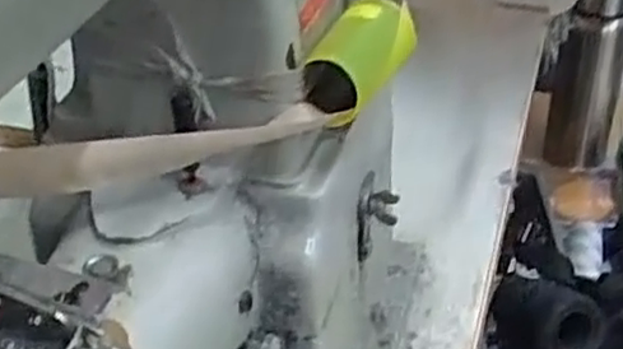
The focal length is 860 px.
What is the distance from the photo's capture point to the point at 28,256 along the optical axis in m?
0.470

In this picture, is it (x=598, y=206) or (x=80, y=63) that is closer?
(x=80, y=63)

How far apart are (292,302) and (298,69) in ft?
0.384

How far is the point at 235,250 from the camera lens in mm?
422

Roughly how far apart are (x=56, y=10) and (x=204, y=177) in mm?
149

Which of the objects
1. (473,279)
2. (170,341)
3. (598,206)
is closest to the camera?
(170,341)

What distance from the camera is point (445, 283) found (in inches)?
24.08

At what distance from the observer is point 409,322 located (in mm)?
580

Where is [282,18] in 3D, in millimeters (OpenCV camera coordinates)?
(-15, -77, 424)

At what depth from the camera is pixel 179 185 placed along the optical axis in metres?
0.418

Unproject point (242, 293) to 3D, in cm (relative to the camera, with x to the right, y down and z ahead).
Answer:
(-3.4, 5.8, 41.9)

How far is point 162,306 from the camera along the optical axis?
0.383 metres

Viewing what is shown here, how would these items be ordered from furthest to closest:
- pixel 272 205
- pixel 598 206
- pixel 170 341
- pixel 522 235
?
pixel 598 206
pixel 522 235
pixel 272 205
pixel 170 341

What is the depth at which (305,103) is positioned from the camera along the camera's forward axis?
1.341ft

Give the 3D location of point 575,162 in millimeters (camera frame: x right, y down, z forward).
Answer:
(351, -16, 1141)

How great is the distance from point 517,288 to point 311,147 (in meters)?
0.476

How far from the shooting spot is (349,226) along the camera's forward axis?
1.593 ft

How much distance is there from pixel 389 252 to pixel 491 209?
12.0 cm

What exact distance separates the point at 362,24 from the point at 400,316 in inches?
8.82

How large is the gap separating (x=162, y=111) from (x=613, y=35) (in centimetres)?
73.6

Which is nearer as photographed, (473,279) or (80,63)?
(80,63)

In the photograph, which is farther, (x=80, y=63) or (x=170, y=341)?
(x=80, y=63)

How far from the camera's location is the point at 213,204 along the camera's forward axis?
418 mm
